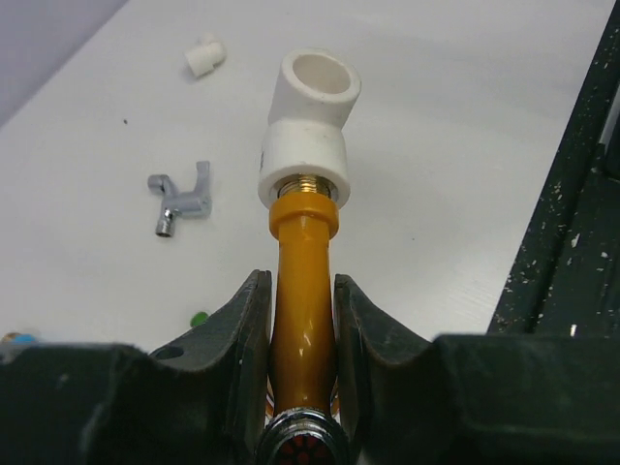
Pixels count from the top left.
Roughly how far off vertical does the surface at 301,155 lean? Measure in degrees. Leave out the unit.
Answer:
81
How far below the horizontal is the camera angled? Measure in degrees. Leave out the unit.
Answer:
65
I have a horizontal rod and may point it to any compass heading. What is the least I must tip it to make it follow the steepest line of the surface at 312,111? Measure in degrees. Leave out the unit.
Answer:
67
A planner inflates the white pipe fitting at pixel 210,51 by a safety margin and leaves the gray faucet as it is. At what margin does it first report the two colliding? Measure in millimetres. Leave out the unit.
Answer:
159
